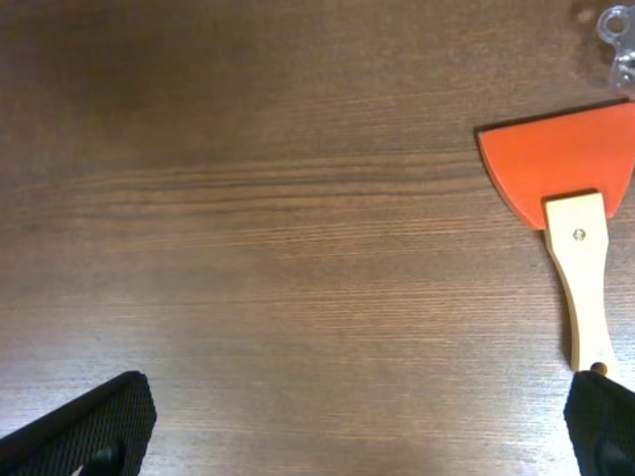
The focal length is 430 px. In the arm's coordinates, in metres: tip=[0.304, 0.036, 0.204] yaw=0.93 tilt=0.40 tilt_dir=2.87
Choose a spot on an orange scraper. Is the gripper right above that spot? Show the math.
Orange scraper: at (558, 159)
Where the gripper would land: (400, 268)
Offset right in the image ≈ 0.102 m
Offset up in the image ≈ 0.075 m
Image right, in the arm's axes = (cos(yaw), sin(yaw)) = (cos(0.93), sin(0.93)) = (0.598, 0.802)
Image up, in the arm's axes = (-sin(yaw), cos(yaw)) = (-0.802, 0.598)
Move = offset right × image right + offset up × image up = 0.102 × (0.598, 0.802) + 0.075 × (-0.802, 0.598) = (0.001, 0.127) m
Goal = tip + move = (0.304, 0.036) + (0.001, 0.127) = (0.305, 0.163) m
Distance to move = √(0.001² + 0.127²) = 0.127 m
Lined up (within 0.02 m)? 0.127 ≥ 0.02, so no
